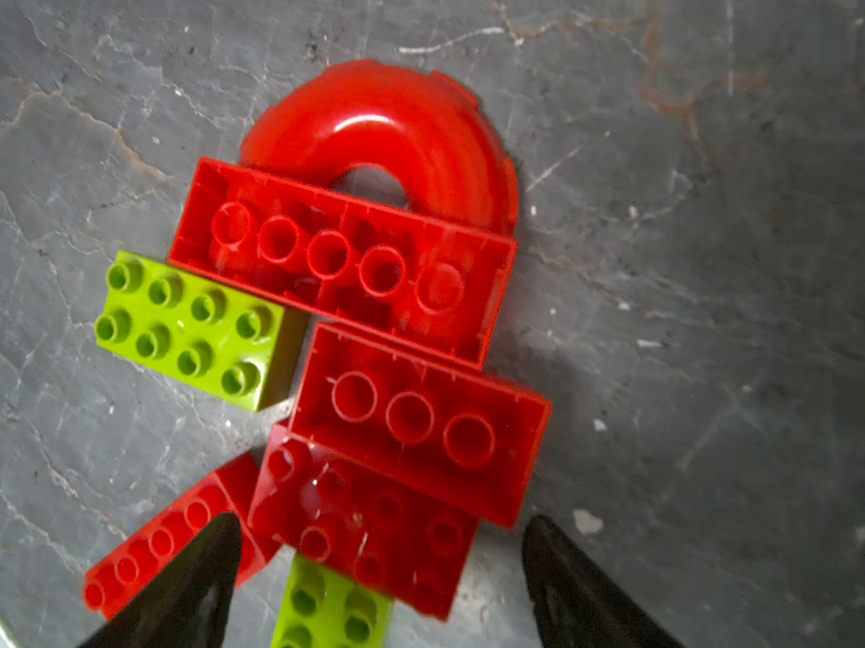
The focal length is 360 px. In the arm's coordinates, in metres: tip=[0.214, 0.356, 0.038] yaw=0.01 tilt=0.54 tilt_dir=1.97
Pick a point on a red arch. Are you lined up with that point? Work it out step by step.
Red arch: pixel (379, 128)
Where the gripper would land: (381, 525)
Offset right in the image ~ -0.003 m
Offset up in the image ~ 0.106 m
Image right, in the arm's axes = (cos(yaw), sin(yaw)) = (cos(0.01), sin(0.01)) = (1.000, 0.010)
Image up, in the arm's axes = (-sin(yaw), cos(yaw)) = (-0.010, 1.000)
Move = offset right * image right + offset up * image up = -0.003 * (1.000, 0.010) + 0.106 * (-0.010, 1.000) = (-0.004, 0.106) m
Goal = tip + move = (0.214, 0.356) + (-0.004, 0.106) = (0.210, 0.462) m
Length of the move = sqrt((-0.004)**2 + 0.106**2) = 0.106 m
Lined up (within 0.02 m)? 0.106 >= 0.02, so no
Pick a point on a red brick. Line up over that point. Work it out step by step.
Red brick: pixel (363, 522)
Where the gripper would land: (381, 525)
Offset right in the image ~ -0.006 m
Offset up in the image ~ -0.001 m
Image right, in the arm's axes = (cos(yaw), sin(yaw)) = (cos(0.01), sin(0.01)) = (1.000, 0.010)
Image up, in the arm's axes = (-sin(yaw), cos(yaw)) = (-0.010, 1.000)
Move = offset right * image right + offset up * image up = -0.006 * (1.000, 0.010) + (-0.001) * (-0.010, 1.000) = (-0.006, -0.001) m
Goal = tip + move = (0.214, 0.356) + (-0.006, -0.001) = (0.208, 0.355) m
Length of the move = sqrt((-0.006)**2 + (-0.001)**2) = 0.006 m
Lined up before the move (within 0.02 m)? 0.006 < 0.02, so yes
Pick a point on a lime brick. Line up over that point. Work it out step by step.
Lime brick: pixel (331, 611)
Where the gripper would land: (381, 525)
Offset right in the image ~ -0.016 m
Offset up in the image ~ -0.026 m
Image right, in the arm's axes = (cos(yaw), sin(yaw)) = (cos(0.01), sin(0.01)) = (1.000, 0.010)
Image up, in the arm's axes = (-sin(yaw), cos(yaw)) = (-0.010, 1.000)
Move = offset right * image right + offset up * image up = -0.016 * (1.000, 0.010) + (-0.026) * (-0.010, 1.000) = (-0.016, -0.026) m
Goal = tip + move = (0.214, 0.356) + (-0.016, -0.026) = (0.198, 0.330) m
Length of the move = sqrt((-0.016)**2 + (-0.026)**2) = 0.031 m
Lined up before the move (within 0.02 m)? 0.031 >= 0.02, so no
